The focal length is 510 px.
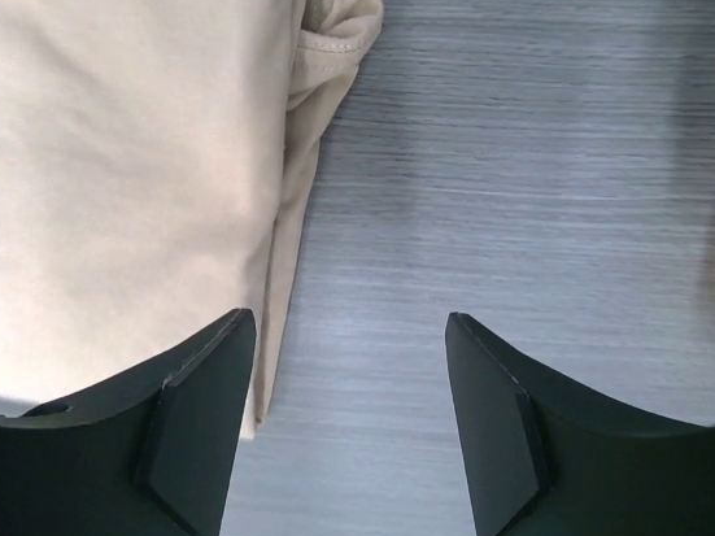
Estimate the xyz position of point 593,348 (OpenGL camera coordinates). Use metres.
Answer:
(0.107, -0.036, -0.229)

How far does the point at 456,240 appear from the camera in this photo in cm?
21.7

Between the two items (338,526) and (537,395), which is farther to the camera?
(338,526)

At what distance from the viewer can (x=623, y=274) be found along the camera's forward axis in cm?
21.6

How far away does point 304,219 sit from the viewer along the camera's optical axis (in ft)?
0.722

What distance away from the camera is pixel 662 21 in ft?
0.599

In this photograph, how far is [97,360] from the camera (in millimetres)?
214

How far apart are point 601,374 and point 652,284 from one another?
0.047m

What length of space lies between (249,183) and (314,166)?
3.4 cm

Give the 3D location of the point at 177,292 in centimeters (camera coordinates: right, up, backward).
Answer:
(-7.3, -1.0, -20.6)

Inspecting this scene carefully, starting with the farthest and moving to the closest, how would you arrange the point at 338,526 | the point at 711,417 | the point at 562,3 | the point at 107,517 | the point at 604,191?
the point at 338,526 > the point at 711,417 > the point at 604,191 > the point at 562,3 > the point at 107,517

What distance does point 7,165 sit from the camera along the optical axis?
0.189 meters

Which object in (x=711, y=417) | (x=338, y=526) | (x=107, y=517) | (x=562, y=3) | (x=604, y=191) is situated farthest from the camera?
(x=338, y=526)

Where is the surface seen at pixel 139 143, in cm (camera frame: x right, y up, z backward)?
(-8.1, 4.6, -18.6)

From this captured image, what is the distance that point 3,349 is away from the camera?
0.211 metres

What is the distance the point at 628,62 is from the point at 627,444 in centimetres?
18.3

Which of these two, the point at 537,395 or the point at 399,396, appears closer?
the point at 537,395

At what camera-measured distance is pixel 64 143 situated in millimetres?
187

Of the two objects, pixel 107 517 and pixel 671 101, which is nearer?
pixel 107 517

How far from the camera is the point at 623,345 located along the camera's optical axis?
227mm

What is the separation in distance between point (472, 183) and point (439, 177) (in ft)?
0.046

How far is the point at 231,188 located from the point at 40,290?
90 millimetres

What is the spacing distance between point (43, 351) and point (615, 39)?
0.258m
